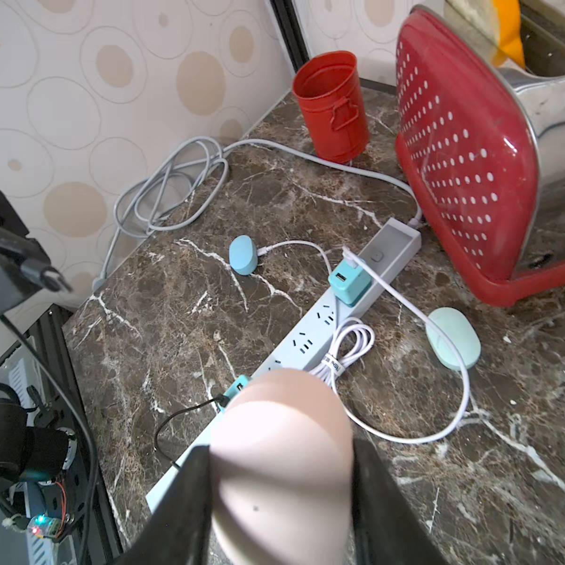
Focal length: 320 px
To protect a centred gripper from the grey power strip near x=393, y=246, on which side should a bumper pad go, left or right? right
Which side of centre, left or right, is the only one the grey power strip is present in? right
